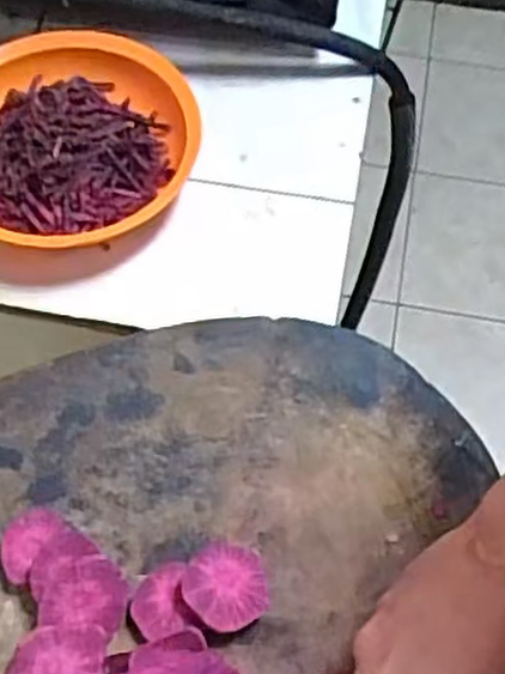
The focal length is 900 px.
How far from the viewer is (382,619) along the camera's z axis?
0.42 meters

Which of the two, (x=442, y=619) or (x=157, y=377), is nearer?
(x=442, y=619)

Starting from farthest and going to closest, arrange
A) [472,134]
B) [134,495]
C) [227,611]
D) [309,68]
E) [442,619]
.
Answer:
[472,134] → [309,68] → [134,495] → [227,611] → [442,619]

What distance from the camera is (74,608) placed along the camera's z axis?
1.575 feet

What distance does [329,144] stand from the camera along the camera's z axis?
2.417ft

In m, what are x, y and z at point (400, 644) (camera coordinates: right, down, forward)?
(0.066, 0.138, 0.402)

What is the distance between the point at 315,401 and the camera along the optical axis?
569mm

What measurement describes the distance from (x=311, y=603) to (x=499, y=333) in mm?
1106

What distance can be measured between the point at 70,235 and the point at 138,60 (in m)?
0.17

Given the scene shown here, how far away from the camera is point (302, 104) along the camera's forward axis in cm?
75.7

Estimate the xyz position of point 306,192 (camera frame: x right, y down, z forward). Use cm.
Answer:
(4.3, -11.4, 71.5)

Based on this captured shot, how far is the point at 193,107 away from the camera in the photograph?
0.69 meters

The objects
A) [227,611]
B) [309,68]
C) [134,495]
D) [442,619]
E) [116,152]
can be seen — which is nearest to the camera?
[442,619]

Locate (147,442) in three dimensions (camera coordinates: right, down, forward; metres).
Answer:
(-0.065, 0.065, 0.555)

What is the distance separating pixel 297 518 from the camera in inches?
20.97

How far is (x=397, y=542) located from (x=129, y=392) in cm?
18.8

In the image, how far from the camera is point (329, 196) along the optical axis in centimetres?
71.3

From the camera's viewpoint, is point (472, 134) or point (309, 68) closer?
point (309, 68)

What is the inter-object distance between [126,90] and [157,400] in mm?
296

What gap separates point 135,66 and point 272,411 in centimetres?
32.0

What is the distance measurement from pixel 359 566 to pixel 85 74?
0.46 metres

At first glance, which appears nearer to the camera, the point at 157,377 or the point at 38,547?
the point at 38,547

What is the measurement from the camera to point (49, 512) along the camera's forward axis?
524 mm
